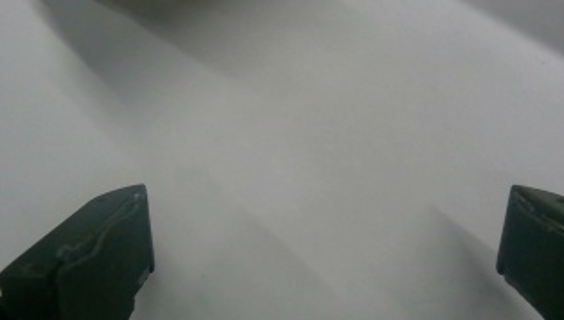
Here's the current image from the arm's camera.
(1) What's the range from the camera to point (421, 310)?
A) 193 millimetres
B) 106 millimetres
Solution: B
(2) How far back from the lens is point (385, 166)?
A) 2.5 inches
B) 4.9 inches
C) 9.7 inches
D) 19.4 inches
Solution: B
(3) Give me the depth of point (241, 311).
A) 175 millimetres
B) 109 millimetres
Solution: B
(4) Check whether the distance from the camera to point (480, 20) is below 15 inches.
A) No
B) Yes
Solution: B
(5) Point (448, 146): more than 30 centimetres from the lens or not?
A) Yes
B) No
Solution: B
